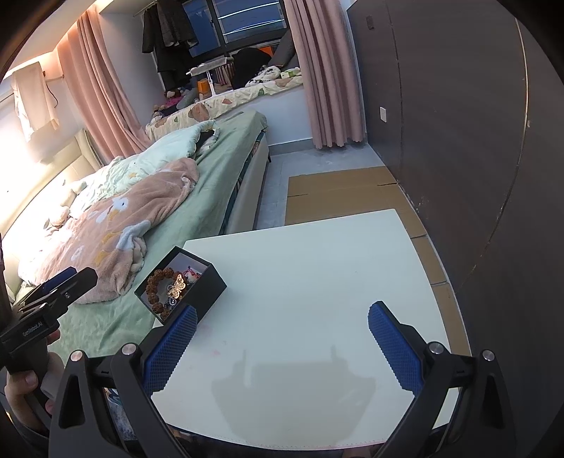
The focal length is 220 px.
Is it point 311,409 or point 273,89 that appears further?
point 273,89

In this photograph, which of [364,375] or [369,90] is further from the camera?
[369,90]

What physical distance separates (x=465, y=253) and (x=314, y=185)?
96.5 centimetres

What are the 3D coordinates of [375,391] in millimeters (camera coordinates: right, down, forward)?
(107, 172, 187)

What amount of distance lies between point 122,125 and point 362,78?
2116mm

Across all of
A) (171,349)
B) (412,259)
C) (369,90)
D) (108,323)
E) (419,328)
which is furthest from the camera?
(369,90)

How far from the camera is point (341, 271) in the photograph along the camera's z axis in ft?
1.042

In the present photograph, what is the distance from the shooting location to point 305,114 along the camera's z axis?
60.60 inches

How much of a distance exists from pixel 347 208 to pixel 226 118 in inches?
44.60

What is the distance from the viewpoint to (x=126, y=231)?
453 millimetres

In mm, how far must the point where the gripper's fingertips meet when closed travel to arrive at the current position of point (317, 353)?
158

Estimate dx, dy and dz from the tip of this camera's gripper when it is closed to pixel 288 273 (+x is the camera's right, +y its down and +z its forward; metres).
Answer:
(0.009, 0.014, 0.211)

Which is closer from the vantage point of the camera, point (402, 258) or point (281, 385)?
point (281, 385)

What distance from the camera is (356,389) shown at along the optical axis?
19.6 cm

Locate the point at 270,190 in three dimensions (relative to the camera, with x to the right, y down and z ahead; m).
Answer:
(-0.074, -0.340, 1.410)

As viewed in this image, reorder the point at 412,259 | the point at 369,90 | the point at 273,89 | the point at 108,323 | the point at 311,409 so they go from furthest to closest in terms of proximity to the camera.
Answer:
1. the point at 273,89
2. the point at 369,90
3. the point at 108,323
4. the point at 412,259
5. the point at 311,409

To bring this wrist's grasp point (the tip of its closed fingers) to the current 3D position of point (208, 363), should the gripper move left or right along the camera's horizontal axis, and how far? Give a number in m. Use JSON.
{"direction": "left", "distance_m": 0.104}

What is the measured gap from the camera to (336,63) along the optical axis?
112.2 centimetres

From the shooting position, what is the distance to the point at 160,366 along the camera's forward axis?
0.066 meters

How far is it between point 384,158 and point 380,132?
186 mm

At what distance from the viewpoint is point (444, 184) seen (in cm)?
64.1

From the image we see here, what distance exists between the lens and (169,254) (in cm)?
35.0

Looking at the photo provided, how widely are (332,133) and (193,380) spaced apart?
1.730 meters

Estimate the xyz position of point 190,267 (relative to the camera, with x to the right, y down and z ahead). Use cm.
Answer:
(-16.9, 4.9, 37.8)

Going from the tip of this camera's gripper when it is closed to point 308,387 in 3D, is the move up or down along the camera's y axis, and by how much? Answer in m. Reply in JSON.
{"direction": "down", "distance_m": 0.136}

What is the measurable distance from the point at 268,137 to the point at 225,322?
1.733 meters

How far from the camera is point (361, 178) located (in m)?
1.274
